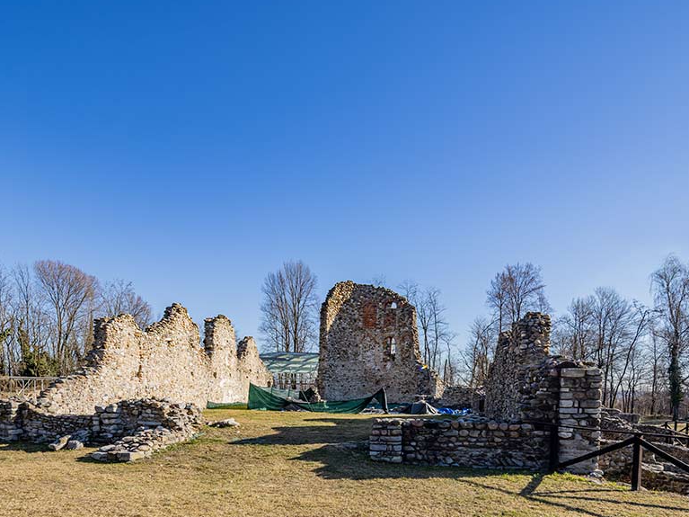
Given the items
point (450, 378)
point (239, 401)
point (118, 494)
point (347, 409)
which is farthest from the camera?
point (450, 378)

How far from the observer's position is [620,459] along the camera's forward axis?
11.1 meters

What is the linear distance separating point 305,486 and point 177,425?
224 inches

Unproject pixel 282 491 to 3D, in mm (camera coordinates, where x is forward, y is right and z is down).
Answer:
(6940, -1009, 3748)

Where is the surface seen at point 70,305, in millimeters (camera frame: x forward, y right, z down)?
(39166, -25248, 4401)

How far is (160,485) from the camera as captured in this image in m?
7.24

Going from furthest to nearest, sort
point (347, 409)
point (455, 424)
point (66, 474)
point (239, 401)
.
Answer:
point (239, 401)
point (347, 409)
point (455, 424)
point (66, 474)

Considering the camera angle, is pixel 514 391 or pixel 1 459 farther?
pixel 514 391

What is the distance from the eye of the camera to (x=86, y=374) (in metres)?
15.3

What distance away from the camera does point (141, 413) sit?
11654 millimetres

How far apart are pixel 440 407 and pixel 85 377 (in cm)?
1903

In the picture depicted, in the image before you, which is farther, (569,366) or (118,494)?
(569,366)

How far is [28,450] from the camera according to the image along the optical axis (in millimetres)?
10324

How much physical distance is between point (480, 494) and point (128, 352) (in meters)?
15.0

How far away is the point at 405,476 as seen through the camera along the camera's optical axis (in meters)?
8.12

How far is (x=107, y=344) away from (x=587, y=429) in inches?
606

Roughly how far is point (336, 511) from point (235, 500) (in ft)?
5.17

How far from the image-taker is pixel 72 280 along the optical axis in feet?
130

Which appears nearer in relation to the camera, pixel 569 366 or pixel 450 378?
pixel 569 366

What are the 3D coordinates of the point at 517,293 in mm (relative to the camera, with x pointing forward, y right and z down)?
(38829, 14360, 3119)

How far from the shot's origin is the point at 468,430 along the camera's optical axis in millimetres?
9346

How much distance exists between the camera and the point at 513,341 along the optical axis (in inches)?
598

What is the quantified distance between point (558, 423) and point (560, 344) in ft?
113
